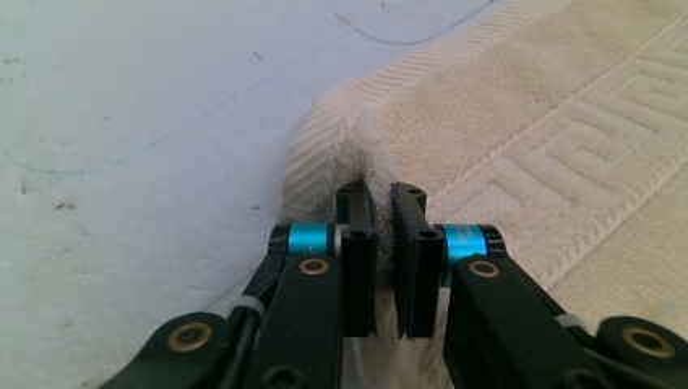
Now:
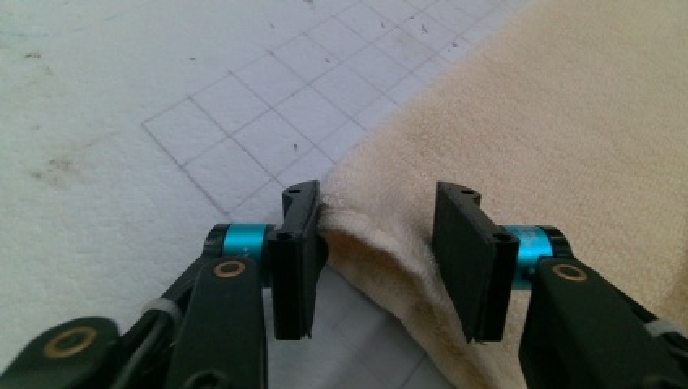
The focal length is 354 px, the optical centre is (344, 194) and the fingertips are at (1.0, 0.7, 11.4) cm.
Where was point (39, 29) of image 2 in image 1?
[75, 163]
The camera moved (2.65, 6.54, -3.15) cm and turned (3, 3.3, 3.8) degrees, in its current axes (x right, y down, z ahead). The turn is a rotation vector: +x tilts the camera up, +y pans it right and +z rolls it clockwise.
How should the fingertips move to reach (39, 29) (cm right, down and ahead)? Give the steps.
In image 1: (75, 163)
Lens distortion: small
With the camera's turn undone = (75, 163) rotated by (-3, -3.3, -3.8) degrees = (41, 200)
Disparity in y = 200 - 29 = 171 px
Pixels from centre = 200 - 194 = 6 px
Depth = (focal length × move down - pixels from centre × move ahead) / disparity = (354 × 6.54 - 6 × (-3.15)) / 171 = (2315.16 - (-18.9)) / 171 = 2334.06 / 171 = 13.6 cm
Right of the camera = (x - centre x) × depth / focal length = (39 - 344) × 13.6 / 354 = -11.7 cm
Down from the camera = (y - centre y) × depth / focal length = (29 - 194) × 13.6 / 354 = -6.3 cm
From the fingertips = (right, down, depth) - fingertips = (-11.7, -6.3, 13.6) - (1.0, 0.7, 11.4) = (-12.7, -7.0, 2.2) cm
Between the fingers? no
